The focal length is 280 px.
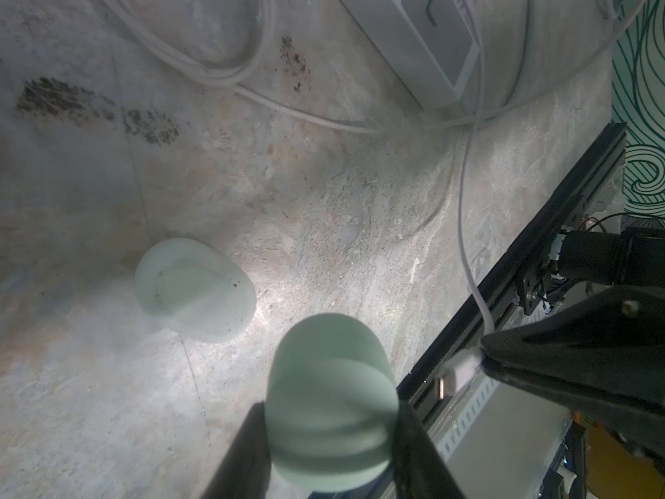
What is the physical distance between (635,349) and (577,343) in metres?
0.03

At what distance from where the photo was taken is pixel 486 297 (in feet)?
1.07

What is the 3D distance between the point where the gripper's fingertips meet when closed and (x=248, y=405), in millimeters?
113

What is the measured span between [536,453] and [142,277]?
69.5 centimetres

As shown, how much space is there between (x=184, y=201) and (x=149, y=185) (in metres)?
0.02

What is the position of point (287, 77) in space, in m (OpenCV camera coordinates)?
(-0.027, -0.096, 0.167)

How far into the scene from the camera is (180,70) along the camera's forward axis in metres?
0.13

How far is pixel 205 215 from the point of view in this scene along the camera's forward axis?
153 mm

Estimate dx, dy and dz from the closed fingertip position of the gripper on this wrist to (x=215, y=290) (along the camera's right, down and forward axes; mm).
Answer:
(-55, -34, 39)

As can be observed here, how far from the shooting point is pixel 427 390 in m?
0.29

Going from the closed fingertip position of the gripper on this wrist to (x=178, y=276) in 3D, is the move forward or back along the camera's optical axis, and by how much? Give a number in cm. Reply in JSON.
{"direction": "forward", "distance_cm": 3.0}

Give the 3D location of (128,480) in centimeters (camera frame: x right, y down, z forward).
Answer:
(-11.3, 11.9, 14.9)

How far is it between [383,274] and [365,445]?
0.16 m

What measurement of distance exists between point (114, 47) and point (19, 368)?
139mm

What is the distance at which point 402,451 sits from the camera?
76mm

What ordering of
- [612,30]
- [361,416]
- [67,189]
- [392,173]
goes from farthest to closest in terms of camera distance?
[612,30]
[392,173]
[67,189]
[361,416]

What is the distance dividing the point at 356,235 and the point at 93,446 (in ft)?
0.62

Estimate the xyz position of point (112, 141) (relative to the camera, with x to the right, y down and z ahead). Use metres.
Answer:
(-0.101, -0.046, 0.127)

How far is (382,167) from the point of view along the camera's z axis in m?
0.22

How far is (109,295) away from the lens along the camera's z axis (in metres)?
0.13

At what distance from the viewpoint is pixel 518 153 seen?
324 millimetres

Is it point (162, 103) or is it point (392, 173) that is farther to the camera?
point (392, 173)

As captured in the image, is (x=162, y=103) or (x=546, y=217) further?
(x=546, y=217)

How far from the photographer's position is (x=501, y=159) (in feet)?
1.00

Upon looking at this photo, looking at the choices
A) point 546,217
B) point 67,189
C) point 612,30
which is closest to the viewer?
point 67,189

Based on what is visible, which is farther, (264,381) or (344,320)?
(264,381)

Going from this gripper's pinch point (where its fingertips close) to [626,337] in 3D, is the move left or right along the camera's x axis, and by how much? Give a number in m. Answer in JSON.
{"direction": "right", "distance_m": 0.126}
